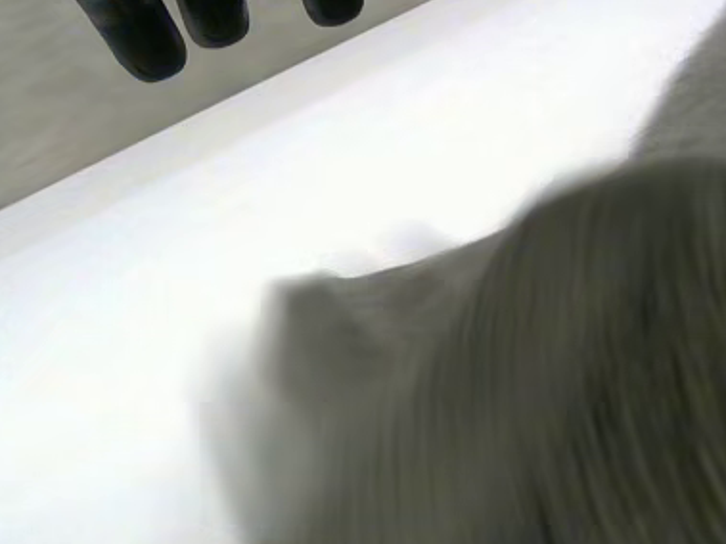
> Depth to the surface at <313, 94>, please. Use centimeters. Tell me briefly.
Around 53.3 cm.
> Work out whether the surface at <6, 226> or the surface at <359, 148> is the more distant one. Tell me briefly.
The surface at <6, 226> is further away.
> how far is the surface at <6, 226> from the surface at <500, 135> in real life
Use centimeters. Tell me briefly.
Looks like 36.9 cm.
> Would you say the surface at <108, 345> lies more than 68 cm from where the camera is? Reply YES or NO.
NO
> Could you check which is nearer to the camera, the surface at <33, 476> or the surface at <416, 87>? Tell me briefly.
the surface at <33, 476>
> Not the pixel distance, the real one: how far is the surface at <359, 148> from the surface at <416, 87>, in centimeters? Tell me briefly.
My estimate is 8.3 cm.
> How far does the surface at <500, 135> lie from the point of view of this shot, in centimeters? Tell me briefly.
34.4 cm or so.
